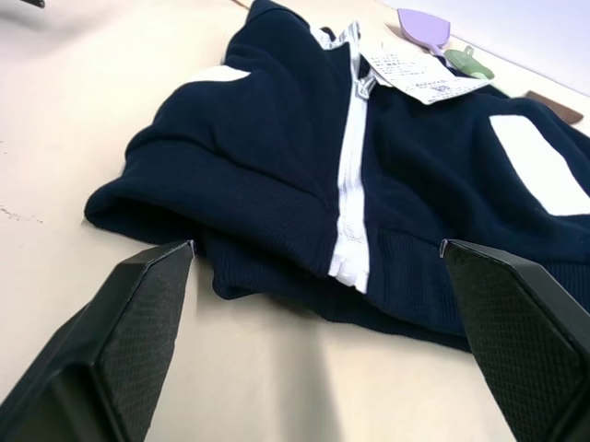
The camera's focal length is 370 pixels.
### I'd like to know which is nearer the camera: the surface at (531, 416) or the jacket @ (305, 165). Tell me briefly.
The closer one is the surface at (531, 416).

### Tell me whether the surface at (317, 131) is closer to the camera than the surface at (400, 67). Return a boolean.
True

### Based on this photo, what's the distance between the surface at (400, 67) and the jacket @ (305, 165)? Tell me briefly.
I'd say 15.7 centimeters.

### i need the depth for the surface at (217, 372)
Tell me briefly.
It's roughly 13.4 centimeters from the lens.

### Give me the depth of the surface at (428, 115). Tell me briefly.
I'd say 23.0 centimeters.

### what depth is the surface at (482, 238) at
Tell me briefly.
Roughly 17.1 centimeters from the viewpoint.

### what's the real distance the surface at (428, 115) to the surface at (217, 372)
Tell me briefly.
Just about 19.4 centimeters.

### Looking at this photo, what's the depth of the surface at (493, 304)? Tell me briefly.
About 7.7 centimeters.

